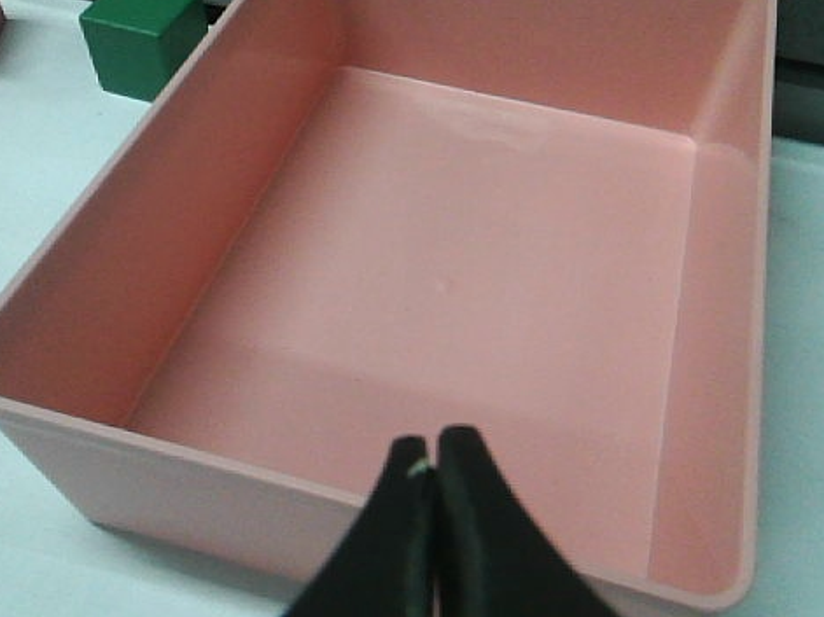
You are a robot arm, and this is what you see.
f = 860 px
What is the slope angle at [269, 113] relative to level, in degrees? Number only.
86
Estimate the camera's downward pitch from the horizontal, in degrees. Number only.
52
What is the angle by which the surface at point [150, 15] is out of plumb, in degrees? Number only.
88
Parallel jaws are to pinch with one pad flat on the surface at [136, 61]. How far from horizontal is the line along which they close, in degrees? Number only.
2
